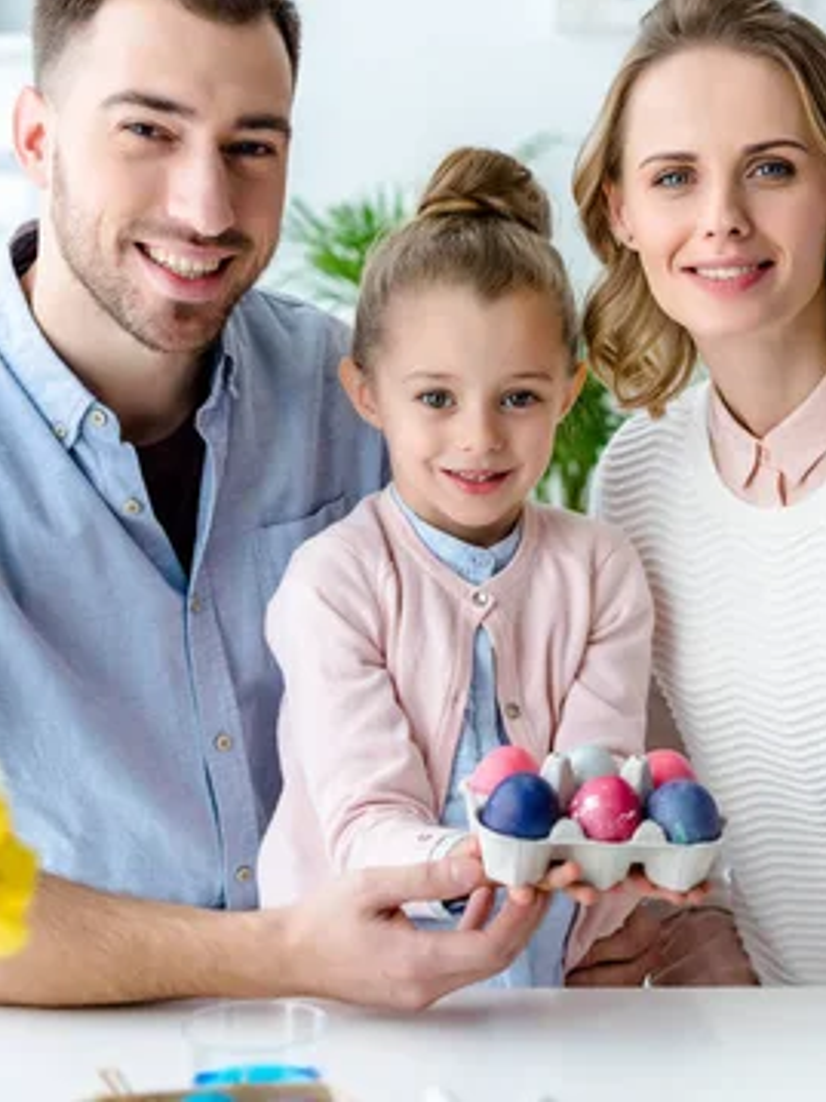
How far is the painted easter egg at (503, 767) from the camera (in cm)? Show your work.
Endpoints: (467, 787), (534, 758)
Physical size ≈ 5.9 cm
Size in pixels = √((534 - 467)² + (787 - 758)²) = 73 px
Focal length ≈ 2150 px
Depth = focal length × physical size / size in pixels = 2150 × 5.9 / 73 = 173.8 cm
